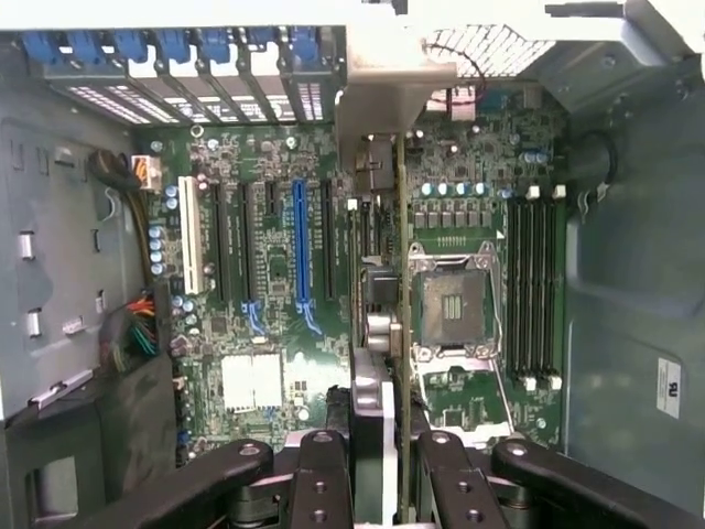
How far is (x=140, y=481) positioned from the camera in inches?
10.35

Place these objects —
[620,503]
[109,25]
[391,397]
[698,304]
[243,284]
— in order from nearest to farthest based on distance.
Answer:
[620,503] → [391,397] → [109,25] → [698,304] → [243,284]

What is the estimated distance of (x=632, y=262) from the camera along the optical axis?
263mm

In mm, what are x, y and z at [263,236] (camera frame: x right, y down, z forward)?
(-67, -25, 330)

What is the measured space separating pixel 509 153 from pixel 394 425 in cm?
27.4

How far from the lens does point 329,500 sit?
3.09 inches

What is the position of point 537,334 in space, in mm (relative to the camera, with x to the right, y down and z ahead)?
(147, 52, 343)

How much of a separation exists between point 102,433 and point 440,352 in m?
0.23

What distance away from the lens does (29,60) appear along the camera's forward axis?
0.21 meters

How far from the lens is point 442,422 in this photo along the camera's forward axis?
0.35 m

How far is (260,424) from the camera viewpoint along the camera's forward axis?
1.127ft

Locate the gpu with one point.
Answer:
(402, 276)

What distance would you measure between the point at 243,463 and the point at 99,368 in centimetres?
21.5

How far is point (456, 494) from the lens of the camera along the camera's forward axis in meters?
0.08

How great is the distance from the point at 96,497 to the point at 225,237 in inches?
7.14

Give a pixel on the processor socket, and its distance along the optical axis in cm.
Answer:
(454, 302), 33.9 cm

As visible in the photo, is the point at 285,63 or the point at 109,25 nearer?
the point at 109,25

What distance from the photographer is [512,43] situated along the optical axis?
0.760ft

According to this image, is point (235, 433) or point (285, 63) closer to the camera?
point (285, 63)

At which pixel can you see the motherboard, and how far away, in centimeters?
(277, 331), 33.7 centimeters
